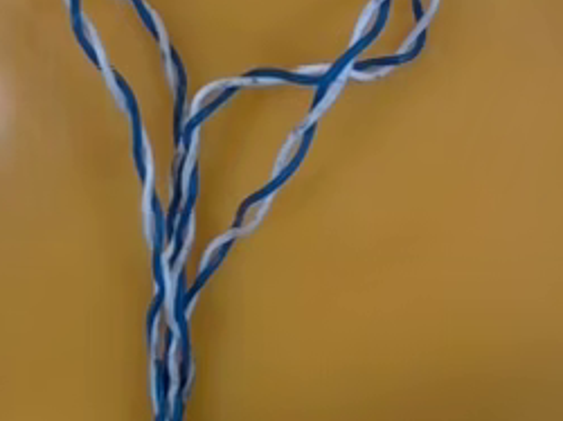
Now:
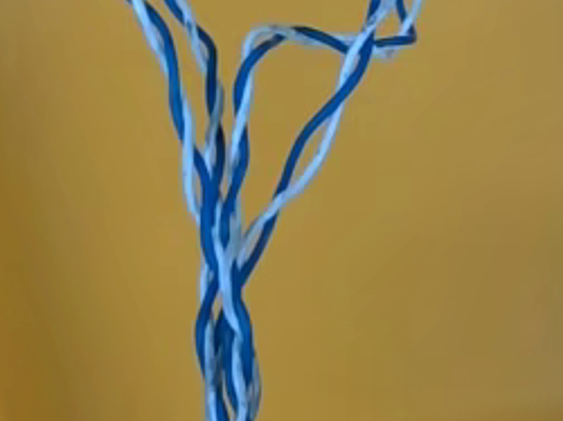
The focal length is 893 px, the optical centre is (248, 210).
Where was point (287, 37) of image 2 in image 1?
moved
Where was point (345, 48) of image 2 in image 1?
moved
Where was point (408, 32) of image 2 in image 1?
moved
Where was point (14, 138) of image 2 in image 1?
out of view
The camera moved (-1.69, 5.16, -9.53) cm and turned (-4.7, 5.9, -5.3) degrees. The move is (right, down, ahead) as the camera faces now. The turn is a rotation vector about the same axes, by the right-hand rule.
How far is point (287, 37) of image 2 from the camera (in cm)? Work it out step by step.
Same point in image 1: it moved, so can't triangulate
Depth: about 22.1 cm
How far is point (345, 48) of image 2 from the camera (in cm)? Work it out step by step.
Same point in image 1: it moved, so can't triangulate
Depth: about 22.3 cm
